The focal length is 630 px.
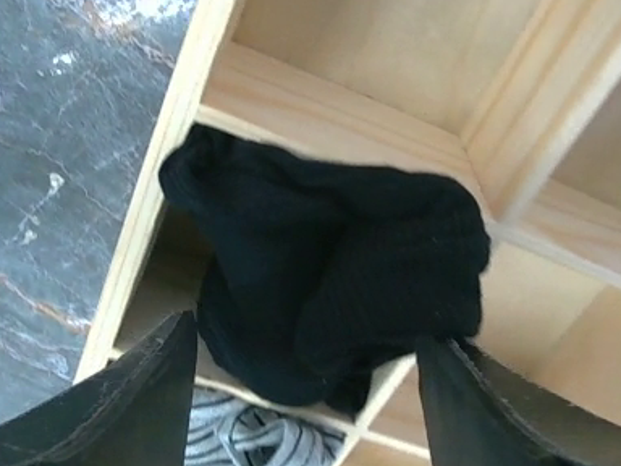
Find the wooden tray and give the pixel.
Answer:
[225,41]

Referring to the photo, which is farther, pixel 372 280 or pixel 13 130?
pixel 13 130

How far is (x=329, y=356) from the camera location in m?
0.143

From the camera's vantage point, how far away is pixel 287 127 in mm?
141

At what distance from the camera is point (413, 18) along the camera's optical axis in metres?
0.170

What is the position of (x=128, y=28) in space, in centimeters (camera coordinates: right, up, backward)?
(-5.0, 5.7, -17.6)

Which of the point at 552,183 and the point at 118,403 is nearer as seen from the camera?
the point at 118,403

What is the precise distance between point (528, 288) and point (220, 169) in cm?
12.5

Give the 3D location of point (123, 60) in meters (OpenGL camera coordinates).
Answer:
(-0.053, 0.049, -0.181)

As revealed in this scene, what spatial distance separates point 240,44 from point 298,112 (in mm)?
37

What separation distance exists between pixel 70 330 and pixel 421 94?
0.505 feet

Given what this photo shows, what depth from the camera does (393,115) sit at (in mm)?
178

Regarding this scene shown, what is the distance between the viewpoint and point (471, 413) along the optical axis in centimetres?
9.7

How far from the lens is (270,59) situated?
0.578 ft

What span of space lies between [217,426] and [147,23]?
11.5cm

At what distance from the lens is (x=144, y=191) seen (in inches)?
5.62

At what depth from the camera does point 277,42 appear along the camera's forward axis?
17.5cm

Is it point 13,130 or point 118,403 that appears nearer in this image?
point 118,403
